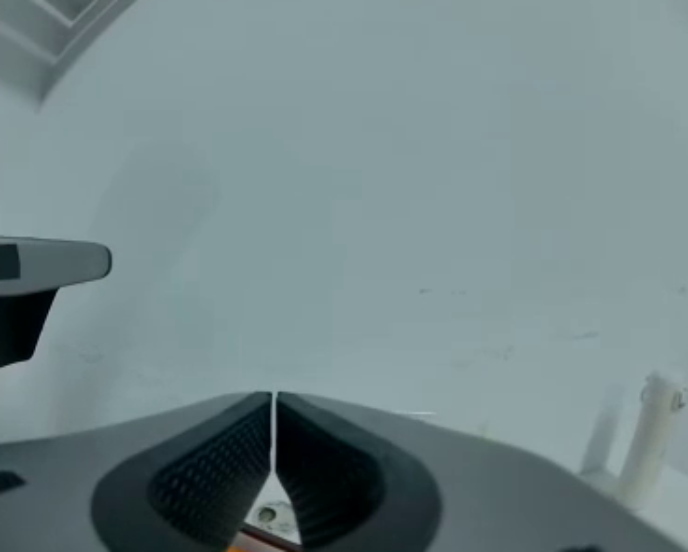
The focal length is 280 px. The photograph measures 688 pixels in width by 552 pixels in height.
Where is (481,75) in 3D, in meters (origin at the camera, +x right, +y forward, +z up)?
(0.236, 0.385, 0.311)

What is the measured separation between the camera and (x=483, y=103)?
1.264ft

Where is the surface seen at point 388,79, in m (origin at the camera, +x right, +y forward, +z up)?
(0.083, 0.396, 0.308)

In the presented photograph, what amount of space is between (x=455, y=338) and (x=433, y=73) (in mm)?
400

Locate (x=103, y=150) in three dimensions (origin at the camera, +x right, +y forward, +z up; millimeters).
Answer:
(-493, 419, 265)

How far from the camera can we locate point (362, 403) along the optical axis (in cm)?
39.3

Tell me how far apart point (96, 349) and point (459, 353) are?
63.3cm

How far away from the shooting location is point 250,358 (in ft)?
1.32

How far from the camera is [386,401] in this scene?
39.1cm

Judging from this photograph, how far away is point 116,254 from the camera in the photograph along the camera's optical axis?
415 millimetres

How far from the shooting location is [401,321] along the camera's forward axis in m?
0.39

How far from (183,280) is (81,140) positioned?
45.7 cm

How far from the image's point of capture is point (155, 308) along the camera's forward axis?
0.41m

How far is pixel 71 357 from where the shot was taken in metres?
0.41

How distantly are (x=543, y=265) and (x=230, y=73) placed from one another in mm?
600

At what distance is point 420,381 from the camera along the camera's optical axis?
38.9cm

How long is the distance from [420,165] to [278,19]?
0.39 m

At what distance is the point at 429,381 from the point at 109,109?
2.659 ft
